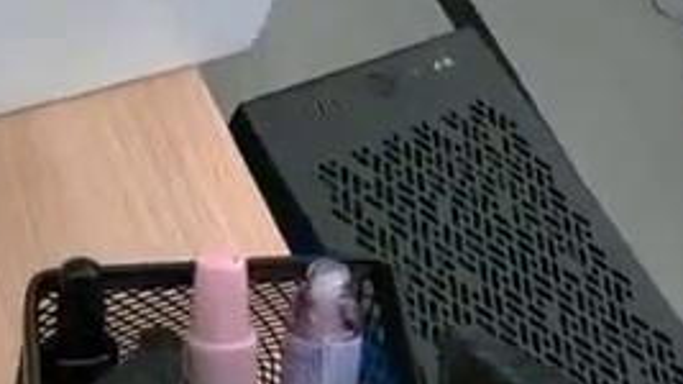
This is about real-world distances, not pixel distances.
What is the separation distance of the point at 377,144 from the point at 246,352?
53.8 centimetres

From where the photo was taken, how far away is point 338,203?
59.7 cm

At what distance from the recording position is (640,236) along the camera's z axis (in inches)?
58.67

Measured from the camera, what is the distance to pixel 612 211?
1.495 metres

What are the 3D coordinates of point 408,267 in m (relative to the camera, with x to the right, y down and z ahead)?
(0.045, 0.054, 0.596)

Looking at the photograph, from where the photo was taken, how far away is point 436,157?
0.652 m

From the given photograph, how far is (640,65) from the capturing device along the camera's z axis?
1.693 m

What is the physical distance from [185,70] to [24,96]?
0.165 ft

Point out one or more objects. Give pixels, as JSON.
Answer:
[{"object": "black mesh organizer", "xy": [154, 305]}]

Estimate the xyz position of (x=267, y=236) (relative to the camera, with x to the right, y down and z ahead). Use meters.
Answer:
(-0.021, 0.012, 0.226)

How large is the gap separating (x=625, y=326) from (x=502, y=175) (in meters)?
0.145

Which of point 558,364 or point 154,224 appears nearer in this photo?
point 154,224

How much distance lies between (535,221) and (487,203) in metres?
0.042

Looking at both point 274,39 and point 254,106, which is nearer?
point 254,106

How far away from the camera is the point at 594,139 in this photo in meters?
1.557

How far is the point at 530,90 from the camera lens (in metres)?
1.554

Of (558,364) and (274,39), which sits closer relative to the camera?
(558,364)

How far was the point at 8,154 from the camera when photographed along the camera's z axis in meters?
0.207
